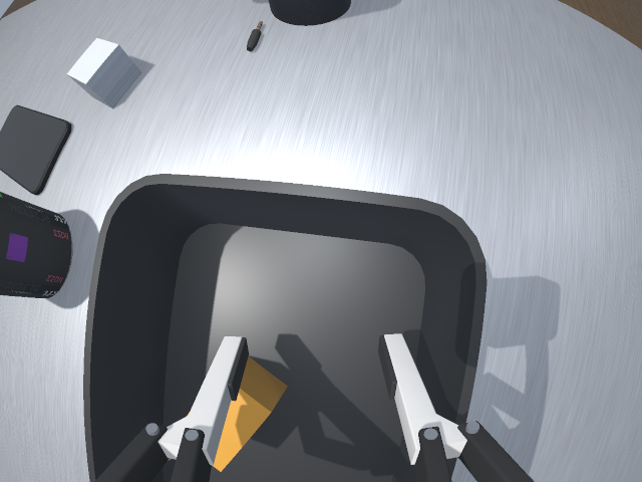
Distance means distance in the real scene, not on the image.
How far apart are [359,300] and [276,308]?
4.9 cm

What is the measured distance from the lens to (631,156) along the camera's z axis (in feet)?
0.629

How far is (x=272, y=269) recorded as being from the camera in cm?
19.0

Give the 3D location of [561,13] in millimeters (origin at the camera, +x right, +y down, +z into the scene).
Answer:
(272, -258, 225)

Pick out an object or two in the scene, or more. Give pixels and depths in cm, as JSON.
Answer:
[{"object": "plug", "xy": [254, 37], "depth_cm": 21.9}, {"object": "phone", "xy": [31, 147], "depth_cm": 22.1}, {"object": "block", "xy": [248, 411], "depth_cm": 13.1}, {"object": "cube", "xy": [104, 71], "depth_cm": 19.5}, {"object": "bin", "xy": [292, 315], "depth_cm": 18.5}, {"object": "can", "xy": [32, 249], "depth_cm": 15.8}]

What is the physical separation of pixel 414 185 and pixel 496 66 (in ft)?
0.457

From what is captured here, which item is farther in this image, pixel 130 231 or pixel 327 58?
pixel 327 58

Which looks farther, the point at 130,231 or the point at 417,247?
the point at 417,247

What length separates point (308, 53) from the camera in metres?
0.222

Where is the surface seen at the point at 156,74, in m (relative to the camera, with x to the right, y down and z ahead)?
(-0.144, -0.145, 0.229)

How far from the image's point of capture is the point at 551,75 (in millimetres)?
209

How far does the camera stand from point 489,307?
181 millimetres

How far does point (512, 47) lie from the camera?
8.49 inches

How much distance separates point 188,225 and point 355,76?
157 mm

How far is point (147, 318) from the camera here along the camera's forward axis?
161mm

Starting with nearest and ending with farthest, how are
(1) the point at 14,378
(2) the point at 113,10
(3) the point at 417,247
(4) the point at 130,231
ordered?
(4) the point at 130,231 → (3) the point at 417,247 → (1) the point at 14,378 → (2) the point at 113,10

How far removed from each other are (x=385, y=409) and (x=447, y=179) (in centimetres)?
15.0

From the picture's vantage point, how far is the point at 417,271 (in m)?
0.185
